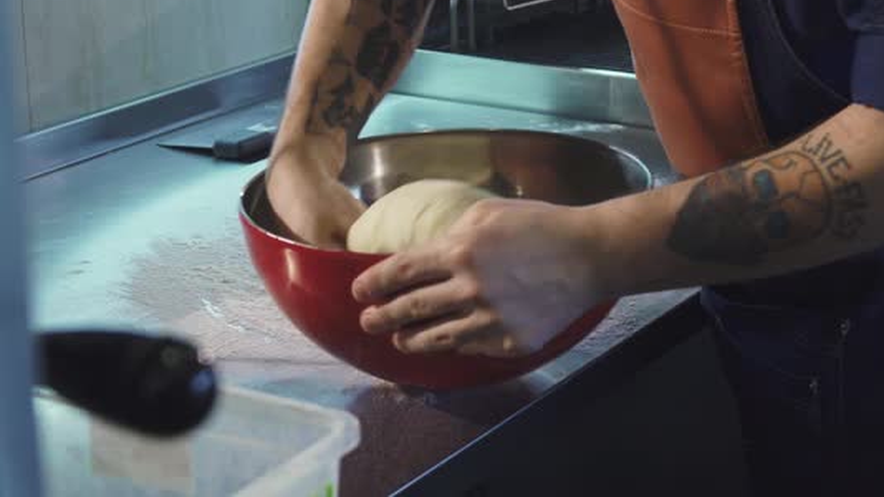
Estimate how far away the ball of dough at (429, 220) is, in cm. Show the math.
Opposite edges: (346, 248), (483, 189)
Actual size: about 12.1 cm
Apparent size = sqrt((483 - 346)^2 + (248 - 189)^2) = 149 px
Focal length: about 1330 px
Depth = focal length * actual size / apparent size = 1330 * 12.1 / 149 = 108.0 cm
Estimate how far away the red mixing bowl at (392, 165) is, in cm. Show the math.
Opposite edges: (244, 185), (651, 185)
Actual size: about 36.6 cm
Apparent size = 651 - 244 = 407 px
Depth = focal length * actual size / apparent size = 1330 * 36.6 / 407 = 119.6 cm
